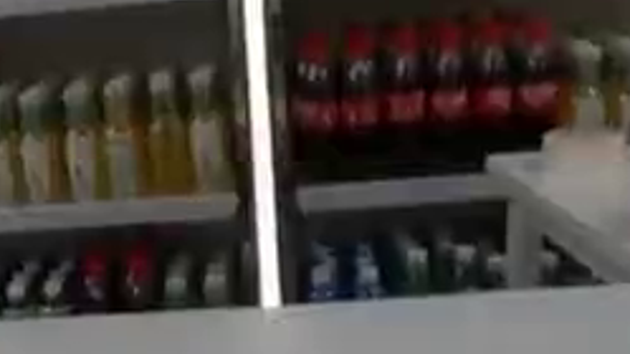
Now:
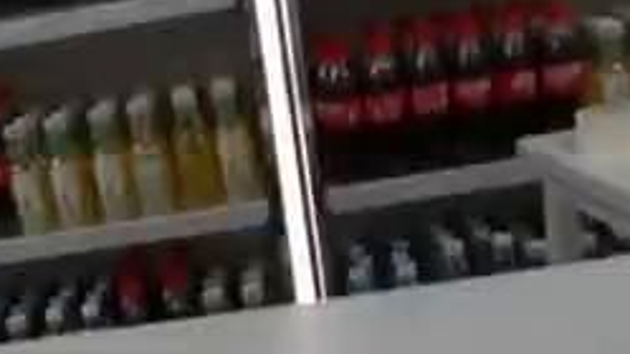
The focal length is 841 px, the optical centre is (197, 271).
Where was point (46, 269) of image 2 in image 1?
[11, 244]
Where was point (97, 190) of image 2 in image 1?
[67, 170]
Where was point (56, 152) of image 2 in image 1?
[29, 128]
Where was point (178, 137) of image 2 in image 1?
[152, 123]
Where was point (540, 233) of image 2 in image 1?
[500, 249]
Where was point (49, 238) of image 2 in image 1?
[16, 214]
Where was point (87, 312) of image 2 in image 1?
[49, 290]
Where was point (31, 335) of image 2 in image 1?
out of view
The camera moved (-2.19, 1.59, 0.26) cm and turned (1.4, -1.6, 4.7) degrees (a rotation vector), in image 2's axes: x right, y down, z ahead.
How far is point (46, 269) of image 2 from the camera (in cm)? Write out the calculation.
Same point in image 1: (11, 244)
Lens distortion: small
Corrected for the turn = (11, 244) rotated by (-1.4, 1.6, -4.7) degrees = (35, 279)
Parallax in x = 35 - 46 = -11 px
Pixels from centre = 35 - 197 = -162 px
Depth = (focal length * move right - pixels from centre * move ahead) / parallax = (841 * (-2.19) - (-162) * 0.26) / (-11) = (-1841.79 - (-42.12)) / (-11) = -1799.67 / (-11) = 163.6 cm
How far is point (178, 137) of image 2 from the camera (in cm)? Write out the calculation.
Same point in image 1: (152, 123)
Lens distortion: small
Corrected for the turn = (152, 123) rotated by (-1.4, 1.6, -4.7) degrees = (165, 147)
Parallax in x = 165 - 178 = -13 px
Pixels from centre = 165 - 197 = -32 px
Depth = (focal length * move right - pixels from centre * move ahead) / parallax = (841 * (-2.19) - (-32) * 0.26) / (-13) = (-1841.79 - (-8.32)) / (-13) = -1833.47 / (-13) = 141.0 cm
